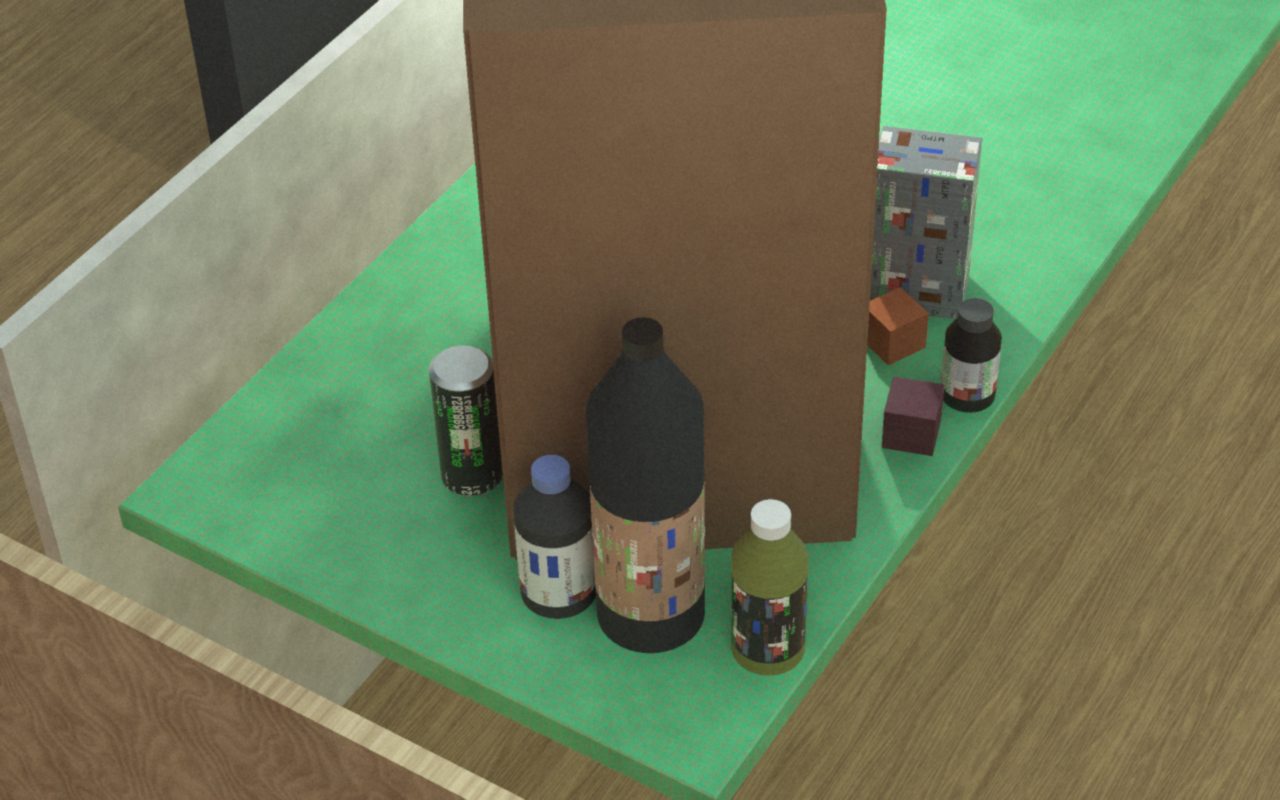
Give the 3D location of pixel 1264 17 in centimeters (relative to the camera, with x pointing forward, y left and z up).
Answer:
(254.1, -64.8, 39.7)

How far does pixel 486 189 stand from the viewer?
1.749 metres

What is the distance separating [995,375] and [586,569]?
1.372 feet

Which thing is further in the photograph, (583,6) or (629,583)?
(629,583)

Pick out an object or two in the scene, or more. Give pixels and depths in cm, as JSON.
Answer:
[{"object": "cube", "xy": [896, 326], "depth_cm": 215.9}]

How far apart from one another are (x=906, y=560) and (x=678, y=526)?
1081 millimetres

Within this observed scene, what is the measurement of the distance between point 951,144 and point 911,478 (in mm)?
300

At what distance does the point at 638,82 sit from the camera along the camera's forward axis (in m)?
1.690

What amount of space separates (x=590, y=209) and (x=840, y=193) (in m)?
0.181

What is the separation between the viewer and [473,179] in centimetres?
238.3

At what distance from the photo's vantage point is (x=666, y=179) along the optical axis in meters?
1.752

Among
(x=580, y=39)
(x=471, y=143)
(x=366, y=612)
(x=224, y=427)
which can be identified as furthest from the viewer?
(x=471, y=143)

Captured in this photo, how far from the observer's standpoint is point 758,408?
1920 mm

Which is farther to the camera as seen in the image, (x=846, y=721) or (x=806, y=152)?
(x=846, y=721)

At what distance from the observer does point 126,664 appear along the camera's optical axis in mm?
1808

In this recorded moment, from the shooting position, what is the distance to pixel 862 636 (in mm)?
2817

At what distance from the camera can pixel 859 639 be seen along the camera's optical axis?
110.78 inches

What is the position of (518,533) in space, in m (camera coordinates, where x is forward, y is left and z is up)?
(1.935, 0.096, -0.106)
